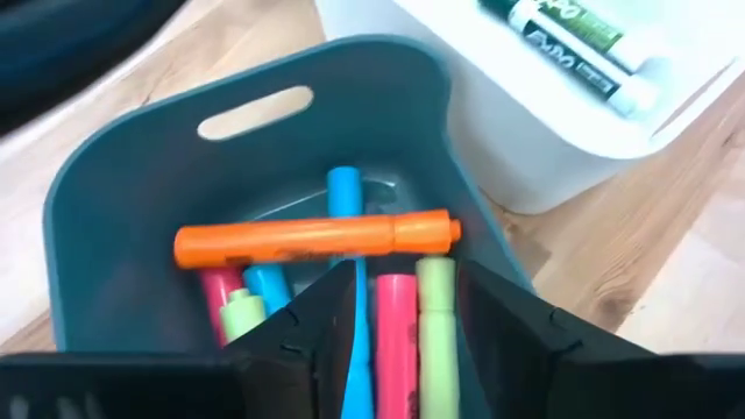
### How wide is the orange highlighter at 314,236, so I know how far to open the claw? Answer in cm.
1.6 cm

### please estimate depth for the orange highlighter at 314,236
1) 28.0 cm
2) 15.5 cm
2

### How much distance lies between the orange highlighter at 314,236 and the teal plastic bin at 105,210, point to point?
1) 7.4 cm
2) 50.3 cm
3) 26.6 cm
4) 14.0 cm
1

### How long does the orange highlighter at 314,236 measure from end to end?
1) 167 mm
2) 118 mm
2

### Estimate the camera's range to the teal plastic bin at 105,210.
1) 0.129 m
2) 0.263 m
1

